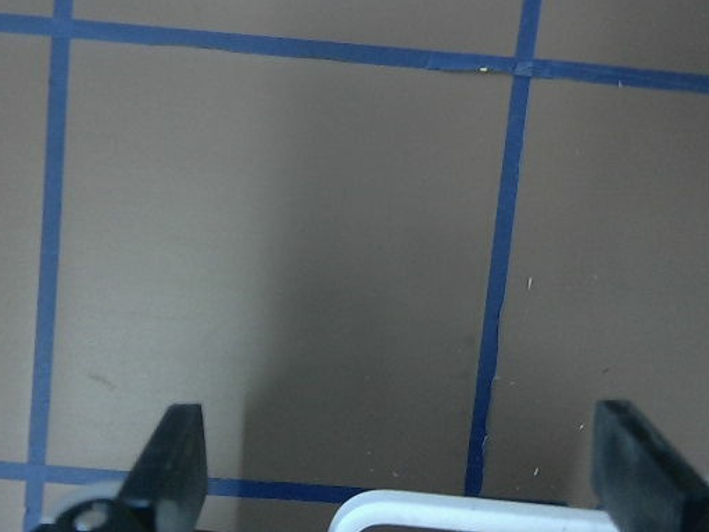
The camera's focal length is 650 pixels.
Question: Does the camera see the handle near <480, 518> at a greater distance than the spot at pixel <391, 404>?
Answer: Nope

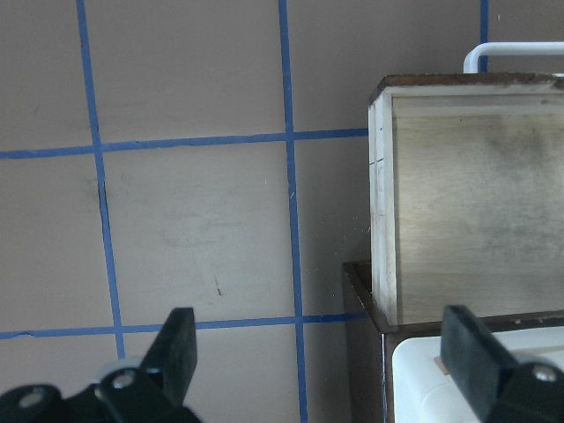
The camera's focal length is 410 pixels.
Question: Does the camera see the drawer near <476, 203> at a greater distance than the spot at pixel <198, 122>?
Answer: Nope

